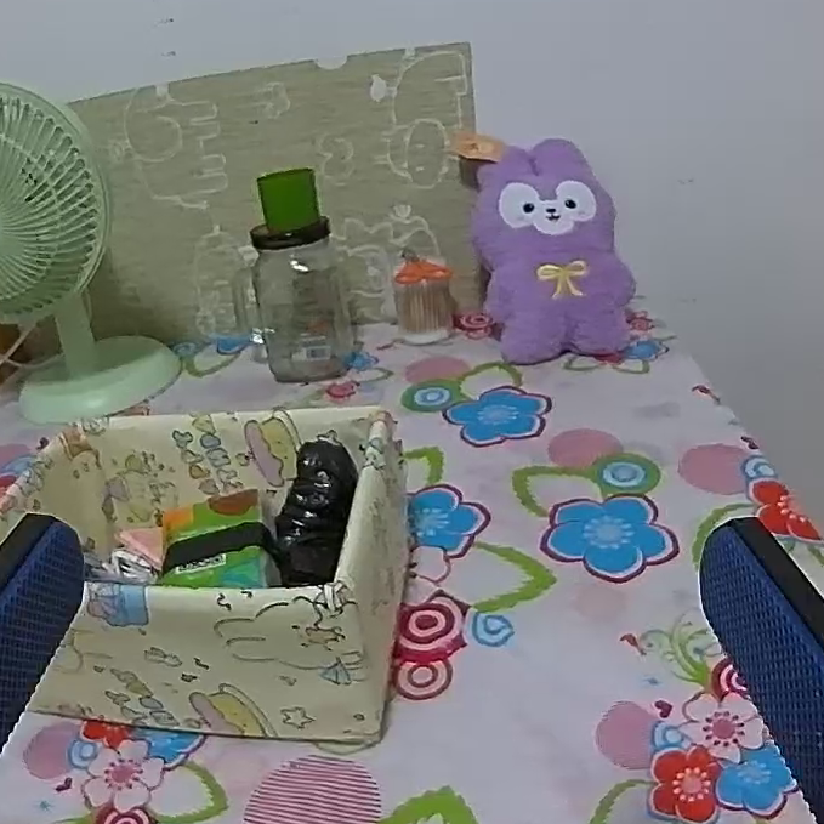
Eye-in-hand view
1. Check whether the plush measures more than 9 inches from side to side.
no
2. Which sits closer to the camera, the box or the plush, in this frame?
the box
